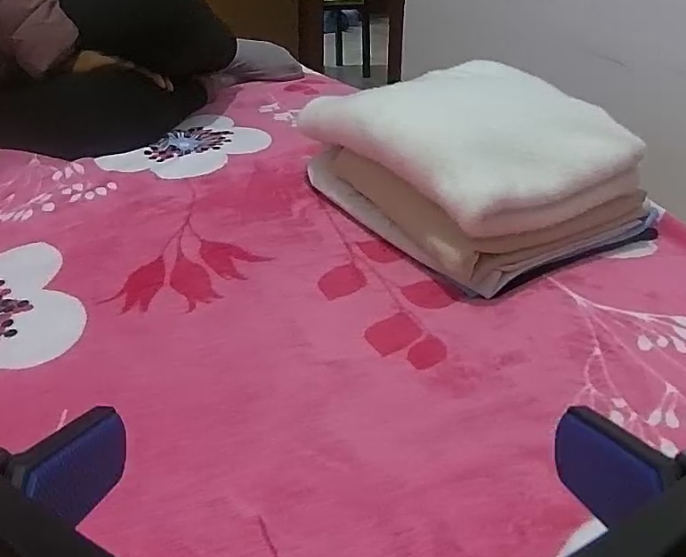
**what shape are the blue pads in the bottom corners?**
they're flat and angular, with clipped corners at the tips.

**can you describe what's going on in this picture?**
a neat stack of folded fabric, with a fluffy white piece on top, sits on a surface covered in pink floral cloth. someone in dark pants is sitting at the upper left, and there's a plain pale wall on the right.

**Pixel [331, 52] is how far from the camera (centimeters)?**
It's 329.8 centimeters away.

